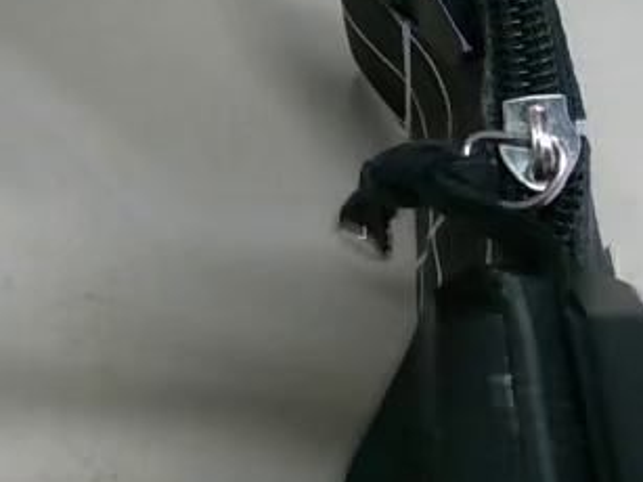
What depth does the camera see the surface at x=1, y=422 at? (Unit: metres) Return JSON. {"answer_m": 0.170}
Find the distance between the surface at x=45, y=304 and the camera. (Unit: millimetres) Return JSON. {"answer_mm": 180}
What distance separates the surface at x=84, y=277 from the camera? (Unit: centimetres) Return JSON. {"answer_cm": 18.4}
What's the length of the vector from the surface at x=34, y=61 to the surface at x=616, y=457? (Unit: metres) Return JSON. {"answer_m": 0.170}
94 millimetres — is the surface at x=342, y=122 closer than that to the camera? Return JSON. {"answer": false}
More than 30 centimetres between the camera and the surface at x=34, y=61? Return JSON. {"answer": false}
